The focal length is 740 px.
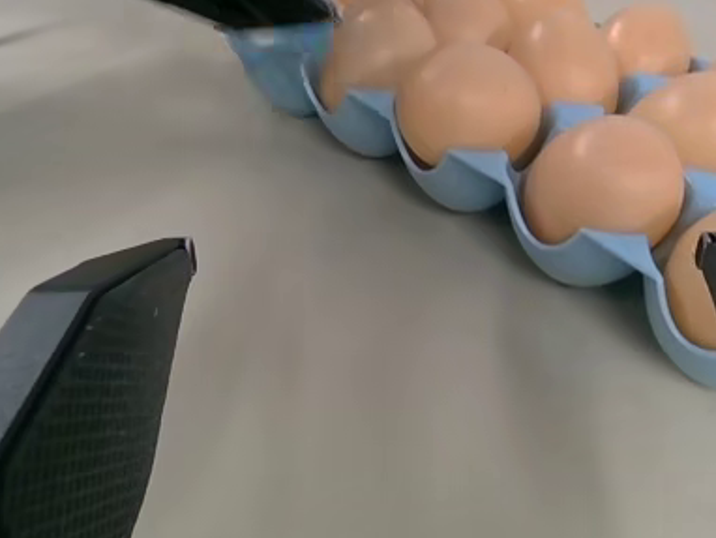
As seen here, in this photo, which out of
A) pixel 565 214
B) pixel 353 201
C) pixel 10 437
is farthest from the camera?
pixel 353 201

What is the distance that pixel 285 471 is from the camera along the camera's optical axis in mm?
171

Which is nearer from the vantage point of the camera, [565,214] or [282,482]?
[282,482]

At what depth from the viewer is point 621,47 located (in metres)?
0.29

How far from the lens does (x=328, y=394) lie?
18.9 cm

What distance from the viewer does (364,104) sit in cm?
24.7

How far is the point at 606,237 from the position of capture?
196 mm

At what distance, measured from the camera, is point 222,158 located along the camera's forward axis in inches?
11.00

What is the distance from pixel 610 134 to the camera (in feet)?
0.68

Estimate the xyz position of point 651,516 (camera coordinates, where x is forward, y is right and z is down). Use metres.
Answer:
(0.166, 0.065, 0.055)

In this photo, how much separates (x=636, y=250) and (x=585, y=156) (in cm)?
3.2

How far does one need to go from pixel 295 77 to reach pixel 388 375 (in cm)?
13.8

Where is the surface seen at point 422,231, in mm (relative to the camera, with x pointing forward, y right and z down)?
(253, 22, -13)

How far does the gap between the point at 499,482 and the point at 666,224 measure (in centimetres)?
8.7

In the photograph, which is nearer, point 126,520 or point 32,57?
point 126,520

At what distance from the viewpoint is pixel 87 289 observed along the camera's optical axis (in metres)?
0.08

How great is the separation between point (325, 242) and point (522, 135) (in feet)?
0.24

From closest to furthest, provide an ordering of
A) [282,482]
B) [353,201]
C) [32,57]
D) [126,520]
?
[126,520] < [282,482] < [353,201] < [32,57]

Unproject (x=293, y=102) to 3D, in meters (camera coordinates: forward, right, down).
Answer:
(0.298, -0.026, -0.068)

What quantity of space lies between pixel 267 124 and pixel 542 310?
142mm

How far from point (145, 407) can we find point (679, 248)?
0.16m

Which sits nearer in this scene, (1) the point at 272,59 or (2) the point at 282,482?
(2) the point at 282,482

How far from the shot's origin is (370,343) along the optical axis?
205 millimetres
